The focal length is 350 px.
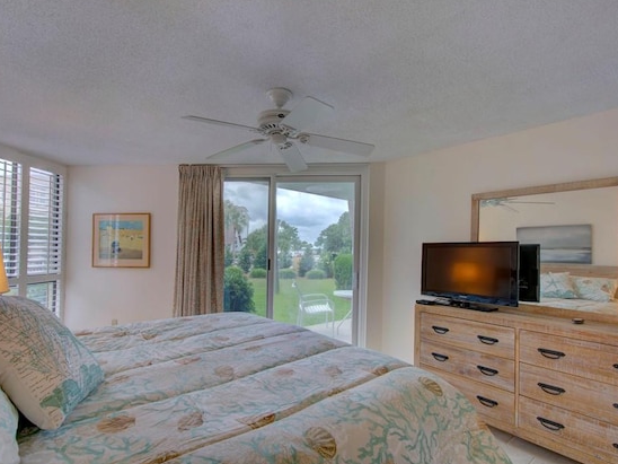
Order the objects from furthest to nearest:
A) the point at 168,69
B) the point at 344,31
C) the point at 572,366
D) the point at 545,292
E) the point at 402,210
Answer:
the point at 402,210, the point at 545,292, the point at 572,366, the point at 168,69, the point at 344,31

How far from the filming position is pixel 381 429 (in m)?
1.12

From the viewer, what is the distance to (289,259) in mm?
4140

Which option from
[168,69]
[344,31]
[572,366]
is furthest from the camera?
[572,366]

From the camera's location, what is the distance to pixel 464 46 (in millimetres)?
1705

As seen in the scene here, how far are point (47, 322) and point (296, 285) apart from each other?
3088mm

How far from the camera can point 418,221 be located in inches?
145

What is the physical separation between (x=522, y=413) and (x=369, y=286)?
181 cm

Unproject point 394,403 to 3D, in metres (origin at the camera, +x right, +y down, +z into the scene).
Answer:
(0.30, 0.60, 1.24)

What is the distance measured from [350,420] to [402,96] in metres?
1.92

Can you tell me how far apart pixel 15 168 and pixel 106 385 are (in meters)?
3.46

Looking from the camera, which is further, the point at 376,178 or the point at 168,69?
the point at 376,178

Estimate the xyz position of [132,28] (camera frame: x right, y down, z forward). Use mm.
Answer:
(-797, -915, 1538)

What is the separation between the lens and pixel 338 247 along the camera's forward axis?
411 centimetres

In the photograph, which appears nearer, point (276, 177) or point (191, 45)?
point (191, 45)

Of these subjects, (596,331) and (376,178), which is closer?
(596,331)

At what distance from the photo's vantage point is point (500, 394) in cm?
261

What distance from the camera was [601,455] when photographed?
2.16 m

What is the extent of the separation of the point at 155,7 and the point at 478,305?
9.83 ft

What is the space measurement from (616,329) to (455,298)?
1.03 metres

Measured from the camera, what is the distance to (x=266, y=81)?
203 cm

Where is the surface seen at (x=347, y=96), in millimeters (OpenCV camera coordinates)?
(244, -862, 2240)

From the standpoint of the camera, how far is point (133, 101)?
2305 mm
